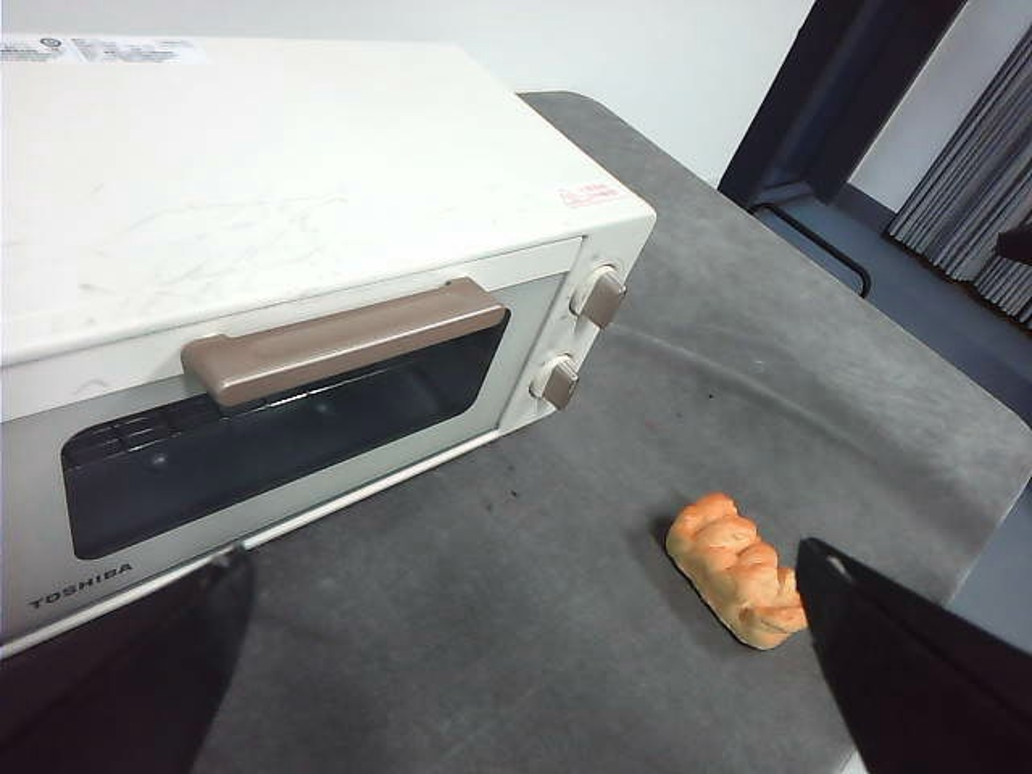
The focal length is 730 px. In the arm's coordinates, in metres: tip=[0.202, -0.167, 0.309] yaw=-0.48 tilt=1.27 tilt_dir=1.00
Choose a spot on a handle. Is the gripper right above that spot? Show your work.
Handle: at (242, 370)
Spot straight below the gripper: below the picture
Error right in the picture: about -0.081 m
Error up in the picture: about 0.126 m
Picture right, in the arm's axes = (cos(yaw), sin(yaw)) = (cos(-0.48), sin(-0.48)) = (0.887, -0.462)
Picture up, in the arm's axes = (-sin(yaw), cos(yaw)) = (0.462, 0.887)
Move = error right * picture right + error up * picture up = -0.081 * (0.887, -0.462) + 0.126 * (0.462, 0.887) = (-0.014, 0.149) m
Goal = tip + move = (0.202, -0.167) + (-0.014, 0.149) = (0.188, -0.018) m
Length of the move = sqrt((-0.014)^2 + 0.149^2) = 0.150 m
Lined up (within 0.02 m)? 0.150 >= 0.02, so no
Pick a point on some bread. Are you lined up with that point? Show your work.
Bread: at (715, 544)
Spot straight below the gripper: below the picture
Error right in the picture: about 0.196 m
Error up in the picture: about 0.238 m
Picture right, in the arm's axes = (cos(yaw), sin(yaw)) = (cos(-0.48), sin(-0.48)) = (0.887, -0.462)
Picture up, in the arm's axes = (-sin(yaw), cos(yaw)) = (0.462, 0.887)
Move = error right * picture right + error up * picture up = 0.196 * (0.887, -0.462) + 0.238 * (0.462, 0.887) = (0.284, 0.121) m
Goal = tip + move = (0.202, -0.167) + (0.284, 0.121) = (0.486, -0.046) m
Length of the move = sqrt(0.284^2 + 0.121^2) = 0.309 m
Lined up (within 0.02 m)? 0.309 >= 0.02, so no
